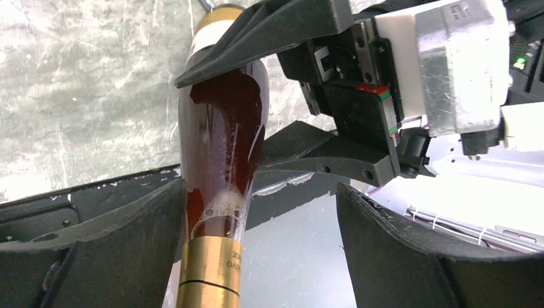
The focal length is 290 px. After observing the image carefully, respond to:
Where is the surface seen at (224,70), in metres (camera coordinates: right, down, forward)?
(-0.029, -0.051, 0.175)

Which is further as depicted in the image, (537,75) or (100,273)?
(537,75)

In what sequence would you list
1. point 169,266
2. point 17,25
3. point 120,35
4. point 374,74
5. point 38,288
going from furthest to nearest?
point 120,35
point 17,25
point 374,74
point 169,266
point 38,288

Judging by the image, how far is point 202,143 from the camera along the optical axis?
0.173 m

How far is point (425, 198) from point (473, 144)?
30.68 inches

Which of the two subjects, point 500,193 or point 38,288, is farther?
point 500,193

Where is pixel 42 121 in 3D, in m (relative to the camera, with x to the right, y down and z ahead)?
(-0.200, -0.028, 0.248)

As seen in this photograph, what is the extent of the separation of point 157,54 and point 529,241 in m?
0.796

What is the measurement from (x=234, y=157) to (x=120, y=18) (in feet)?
0.685

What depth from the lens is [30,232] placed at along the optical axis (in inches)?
9.81

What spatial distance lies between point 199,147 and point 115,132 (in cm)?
16.3

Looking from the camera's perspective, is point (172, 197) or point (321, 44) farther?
point (321, 44)

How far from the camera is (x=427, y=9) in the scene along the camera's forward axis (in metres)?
0.111

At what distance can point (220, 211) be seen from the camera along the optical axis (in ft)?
0.481

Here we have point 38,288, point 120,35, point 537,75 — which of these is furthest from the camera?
point 120,35

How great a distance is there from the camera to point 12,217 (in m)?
0.244

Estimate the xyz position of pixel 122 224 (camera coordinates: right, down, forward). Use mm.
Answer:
(-45, 21, 86)

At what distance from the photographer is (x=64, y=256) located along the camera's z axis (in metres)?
0.061

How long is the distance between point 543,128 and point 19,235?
357 millimetres

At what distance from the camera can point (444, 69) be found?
0.097 metres

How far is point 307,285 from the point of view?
55.1cm

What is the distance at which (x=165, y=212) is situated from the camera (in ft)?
0.383

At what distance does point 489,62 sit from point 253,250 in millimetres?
402
